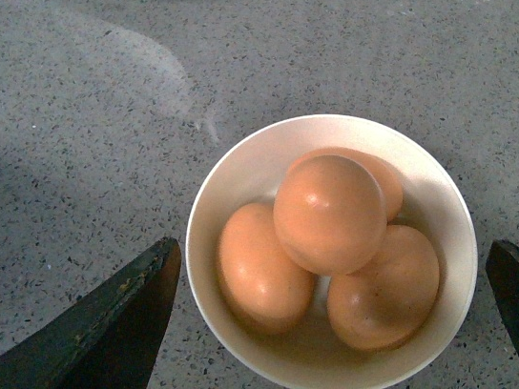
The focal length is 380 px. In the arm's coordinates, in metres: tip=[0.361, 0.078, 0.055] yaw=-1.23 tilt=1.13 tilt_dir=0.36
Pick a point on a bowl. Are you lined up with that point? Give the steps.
Bowl: pixel (238, 165)
Going straight down, the gripper lands at: (319, 319)
Error right in the picture ≈ -0.035 m
Error up in the picture ≈ 0.059 m
Picture right, in the arm's axes = (cos(yaw), sin(yaw)) = (cos(-1.23), sin(-1.23)) = (0.334, -0.942)
Picture up, in the arm's axes = (-sin(yaw), cos(yaw)) = (0.942, 0.334)
Move = error right × picture right + error up × picture up = -0.035 × (0.334, -0.942) + 0.059 × (0.942, 0.334) = (0.044, 0.053) m
New position = tip + move = (0.361, 0.078) + (0.044, 0.053) = (0.405, 0.131) m
Length of the move = √(0.044² + 0.053²) = 0.069 m
Lined up (within 0.02 m)? 0.069 ≥ 0.02, so no
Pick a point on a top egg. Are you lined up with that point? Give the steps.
Top egg: pixel (330, 214)
Going straight down, the gripper lands at: (319, 319)
Error right in the picture ≈ 0.003 m
Error up in the picture ≈ 0.018 m
Picture right, in the arm's axes = (cos(yaw), sin(yaw)) = (cos(-1.23), sin(-1.23)) = (0.334, -0.942)
Picture up, in the arm's axes = (-sin(yaw), cos(yaw)) = (0.942, 0.334)
Move = error right × picture right + error up × picture up = 0.003 × (0.334, -0.942) + 0.018 × (0.942, 0.334) = (0.018, 0.003) m
New position = tip + move = (0.361, 0.078) + (0.018, 0.003) = (0.379, 0.081) m
Length of the move = √(0.018² + 0.003²) = 0.018 m
Lined up (within 0.02 m)? 0.018 < 0.02, so yes
